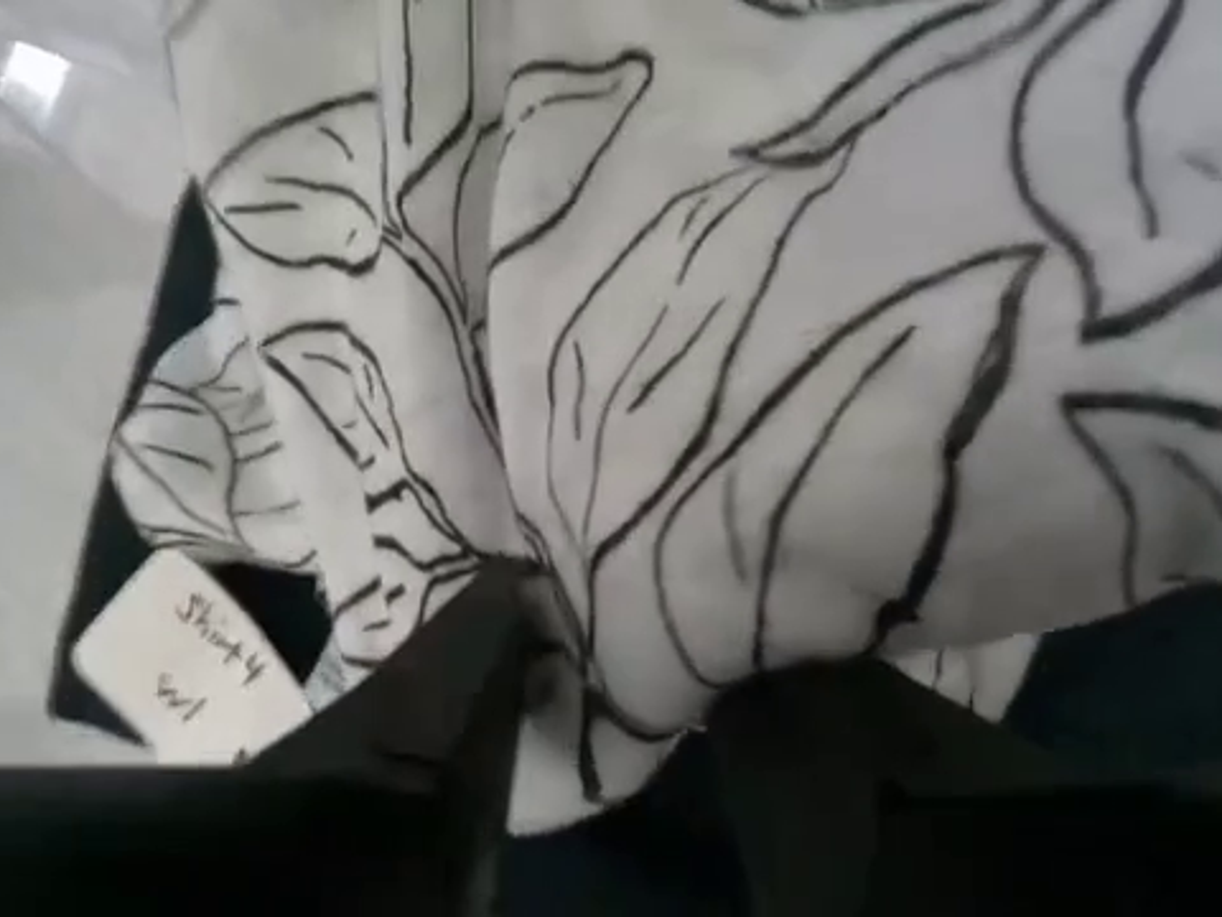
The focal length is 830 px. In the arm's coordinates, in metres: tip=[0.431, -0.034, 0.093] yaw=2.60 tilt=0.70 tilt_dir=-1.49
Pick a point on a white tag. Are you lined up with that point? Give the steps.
White tag: at (194, 666)
Spot straight below the gripper: (606, 602)
Offset right in the image ≈ -0.105 m
Offset up in the image ≈ -0.013 m
Image right, in the arm's axes = (cos(yaw), sin(yaw)) = (cos(2.60), sin(2.60)) = (-0.857, 0.516)
Image up, in the arm's axes = (-sin(yaw), cos(yaw)) = (-0.516, -0.857)
Move = offset right × image right + offset up × image up = -0.105 × (-0.857, 0.516) + (-0.013) × (-0.516, -0.857) = (0.097, -0.043) m
Target = tip + move = (0.431, -0.034) + (0.097, -0.043) = (0.528, -0.077) m
Length of the move = √(0.097² + (-0.043)²) = 0.106 m
Lined up (within 0.02 m)? 0.106 ≥ 0.02, so no
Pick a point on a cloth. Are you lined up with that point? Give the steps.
Cloth: at (640, 648)
Spot straight below the gripper: (606, 602)
Offset right in the image ≈ 0.010 m
Offset up in the image ≈ -0.005 m
Image right, in the arm's axes = (cos(yaw), sin(yaw)) = (cos(2.60), sin(2.60)) = (-0.857, 0.516)
Image up, in the arm's axes = (-sin(yaw), cos(yaw)) = (-0.516, -0.857)
Move = offset right × image right + offset up × image up = 0.010 × (-0.857, 0.516) + (-0.005) × (-0.516, -0.857) = (-0.006, 0.009) m
Target = tip + move = (0.431, -0.034) + (-0.006, 0.009) = (0.425, -0.025) m
Length of the move = √((-0.006)² + 0.009²) = 0.011 m
Lined up (within 0.02 m)? 0.011 < 0.02, so yes
